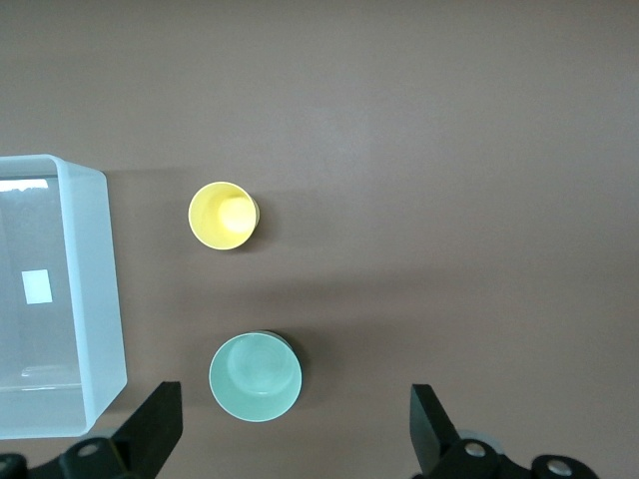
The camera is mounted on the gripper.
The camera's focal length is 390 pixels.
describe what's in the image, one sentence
A yellow cup, a teal cup and part of a light blue translucent bin sit on a plain grey-brown surface, with two black gripper fingers at the bottom edge.
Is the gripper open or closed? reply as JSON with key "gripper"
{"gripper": "open"}
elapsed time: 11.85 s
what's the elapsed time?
The elapsed time is 11.85 s.
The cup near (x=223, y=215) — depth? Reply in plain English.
50.8cm.
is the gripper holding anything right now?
No, it's empty.
